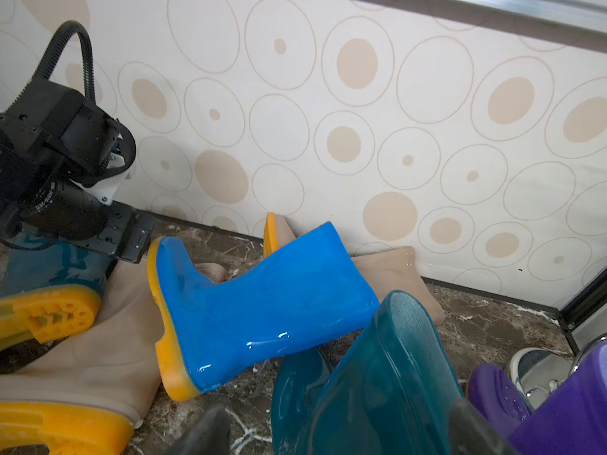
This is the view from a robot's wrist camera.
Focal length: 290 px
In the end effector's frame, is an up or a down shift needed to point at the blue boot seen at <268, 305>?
down
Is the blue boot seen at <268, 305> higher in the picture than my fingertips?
yes
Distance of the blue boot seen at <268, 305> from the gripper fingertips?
~304 mm
